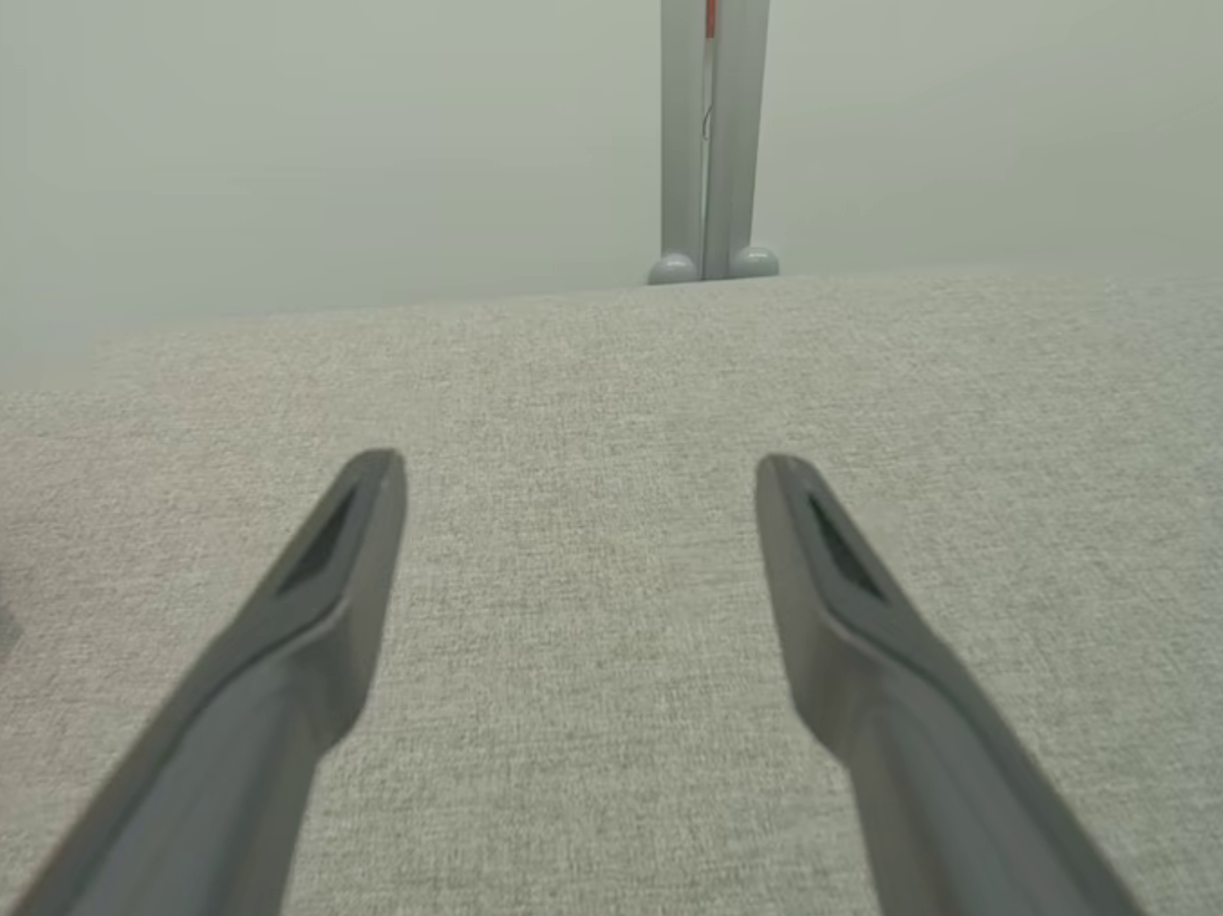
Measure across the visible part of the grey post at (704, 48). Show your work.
Physical size ≈ 7.6 cm
Endpoints: (660, 48), (766, 49)
Apparent size = sqrt((766 - 660)^2 + (49 - 48)^2) = 106 px
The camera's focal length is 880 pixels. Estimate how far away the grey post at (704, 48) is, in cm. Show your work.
Distance = focal length * physical size / apparent size = 880 * 7.6 / 106 = 63.1 cm
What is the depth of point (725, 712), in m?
0.190
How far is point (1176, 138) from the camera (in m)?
0.686
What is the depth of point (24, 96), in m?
0.590
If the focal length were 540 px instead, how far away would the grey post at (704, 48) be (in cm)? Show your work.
Distance = focal length * physical size / apparent size = 540 * 7.6 / 106 = 38.7 cm
